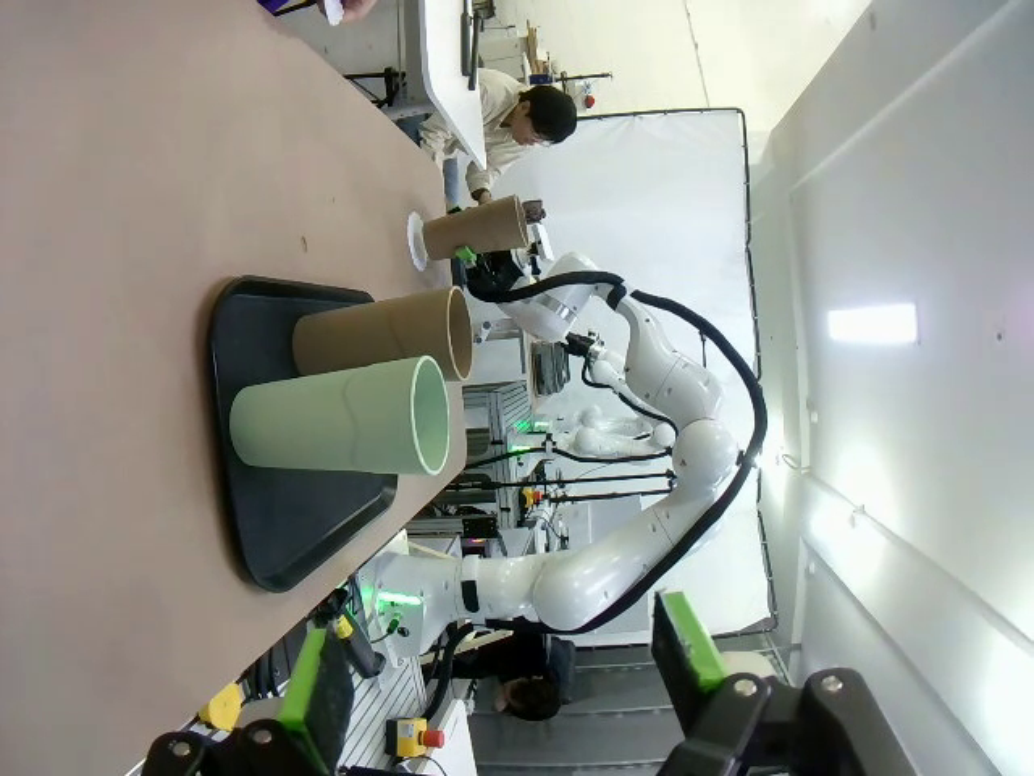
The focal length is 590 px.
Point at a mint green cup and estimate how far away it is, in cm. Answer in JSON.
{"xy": [341, 424], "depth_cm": 39.2}
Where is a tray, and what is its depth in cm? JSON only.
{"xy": [260, 524], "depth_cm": 45.4}
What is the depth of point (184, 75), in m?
0.347
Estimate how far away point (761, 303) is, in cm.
372.8
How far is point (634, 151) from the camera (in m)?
3.281
